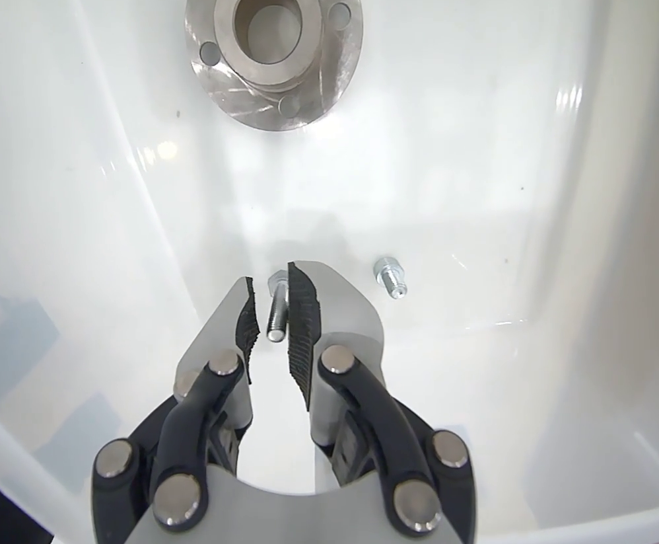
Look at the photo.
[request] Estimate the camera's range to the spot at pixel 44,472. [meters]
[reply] 0.07 m
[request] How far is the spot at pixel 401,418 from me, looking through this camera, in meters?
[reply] 0.07 m
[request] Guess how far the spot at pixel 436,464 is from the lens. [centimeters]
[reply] 7 cm
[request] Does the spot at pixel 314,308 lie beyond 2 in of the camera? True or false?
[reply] True
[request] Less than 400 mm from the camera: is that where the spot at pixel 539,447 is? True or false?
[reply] True
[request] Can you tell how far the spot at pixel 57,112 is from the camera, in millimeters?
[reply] 114 mm
